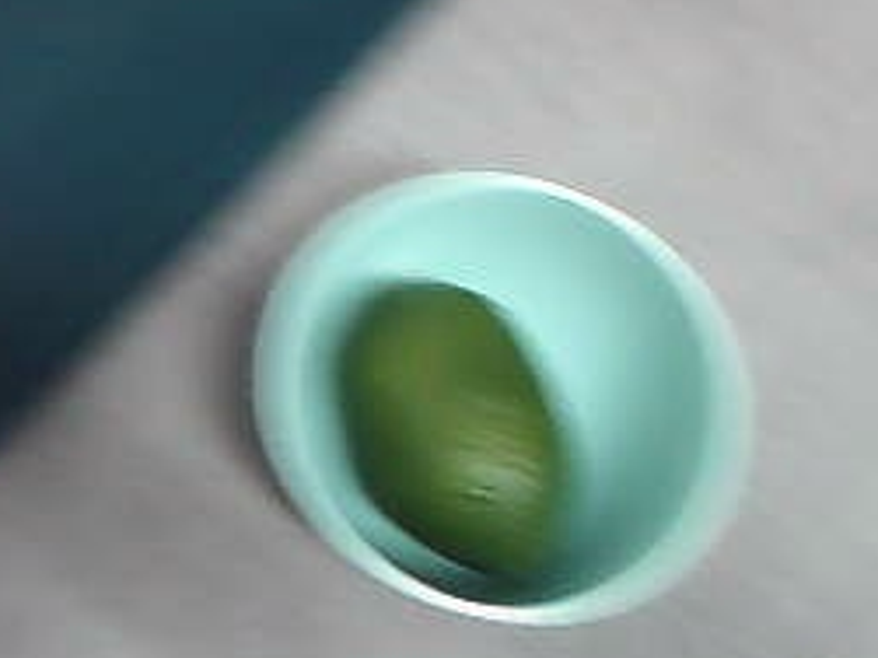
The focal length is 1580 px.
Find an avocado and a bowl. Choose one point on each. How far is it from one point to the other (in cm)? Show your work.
Avocado: pixel (449, 425), depth ~ 41.3 cm
Bowl: pixel (627, 337), depth ~ 44.0 cm
Difference in the image plane ~ 5.7 cm
Depth difference = 44.0 - 41.3 = 2.7 cm
Straight-line distance = sqrt(difference in the image plane**2 + depth difference**2) = sqrt(5.7**2 + 2.7**2) = 6.3 cm
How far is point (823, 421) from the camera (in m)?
0.47
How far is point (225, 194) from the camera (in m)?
0.48
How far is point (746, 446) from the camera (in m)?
0.47
